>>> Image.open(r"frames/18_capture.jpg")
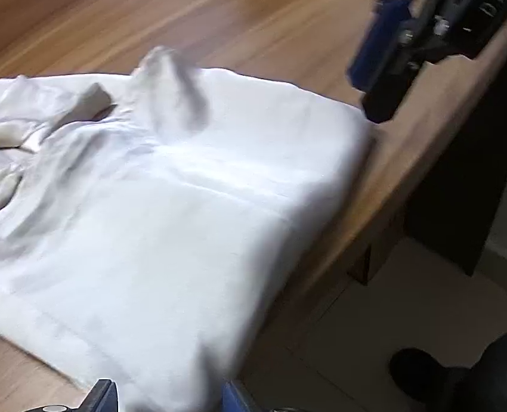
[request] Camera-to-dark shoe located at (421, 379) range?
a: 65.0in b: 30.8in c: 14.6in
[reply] b
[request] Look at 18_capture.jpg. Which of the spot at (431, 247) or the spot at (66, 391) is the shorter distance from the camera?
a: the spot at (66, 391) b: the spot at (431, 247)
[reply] a
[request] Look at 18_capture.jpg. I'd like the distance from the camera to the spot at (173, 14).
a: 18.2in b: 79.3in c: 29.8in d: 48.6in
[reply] a
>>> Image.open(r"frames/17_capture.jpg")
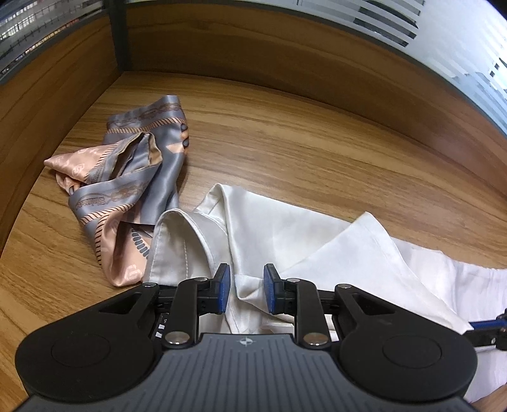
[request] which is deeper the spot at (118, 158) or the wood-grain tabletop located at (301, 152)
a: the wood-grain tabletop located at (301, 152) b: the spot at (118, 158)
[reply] a
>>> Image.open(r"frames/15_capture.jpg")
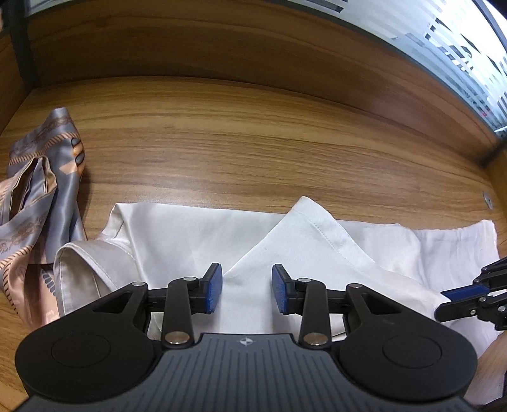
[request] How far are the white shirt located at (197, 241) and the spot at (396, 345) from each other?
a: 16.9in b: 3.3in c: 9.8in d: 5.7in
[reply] d
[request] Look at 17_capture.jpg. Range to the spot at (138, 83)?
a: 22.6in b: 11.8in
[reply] b
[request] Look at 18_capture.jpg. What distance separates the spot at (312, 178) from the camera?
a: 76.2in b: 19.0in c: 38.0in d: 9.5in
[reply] d
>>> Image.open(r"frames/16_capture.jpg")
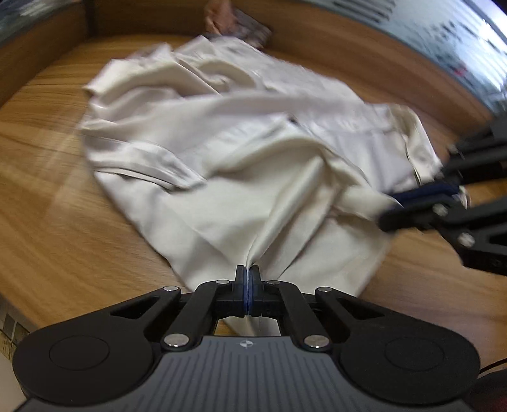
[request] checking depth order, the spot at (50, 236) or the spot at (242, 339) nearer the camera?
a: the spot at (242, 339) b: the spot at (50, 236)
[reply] a
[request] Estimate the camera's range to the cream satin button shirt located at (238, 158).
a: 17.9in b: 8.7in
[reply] b
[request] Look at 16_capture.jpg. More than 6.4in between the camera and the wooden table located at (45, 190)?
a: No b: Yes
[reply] b
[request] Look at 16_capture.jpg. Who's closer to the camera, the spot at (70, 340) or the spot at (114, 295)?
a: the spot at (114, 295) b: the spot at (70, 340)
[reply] b
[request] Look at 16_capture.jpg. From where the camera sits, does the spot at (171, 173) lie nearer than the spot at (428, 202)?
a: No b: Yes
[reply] a
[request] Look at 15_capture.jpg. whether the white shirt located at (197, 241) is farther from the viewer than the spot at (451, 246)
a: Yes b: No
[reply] b
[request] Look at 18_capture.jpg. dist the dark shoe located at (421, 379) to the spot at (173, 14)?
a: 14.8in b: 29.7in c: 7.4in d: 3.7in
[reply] b
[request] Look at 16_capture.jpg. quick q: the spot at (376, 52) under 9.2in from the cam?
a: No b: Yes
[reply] a
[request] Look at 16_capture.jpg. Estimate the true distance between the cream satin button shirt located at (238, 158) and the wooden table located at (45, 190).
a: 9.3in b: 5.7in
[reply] a
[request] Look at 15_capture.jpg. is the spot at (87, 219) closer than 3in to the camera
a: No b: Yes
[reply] a
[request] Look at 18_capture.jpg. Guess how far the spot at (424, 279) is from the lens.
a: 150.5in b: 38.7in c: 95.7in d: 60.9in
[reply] b
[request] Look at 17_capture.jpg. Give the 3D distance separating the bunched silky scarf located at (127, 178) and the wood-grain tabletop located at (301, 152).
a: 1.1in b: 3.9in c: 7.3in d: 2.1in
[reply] c
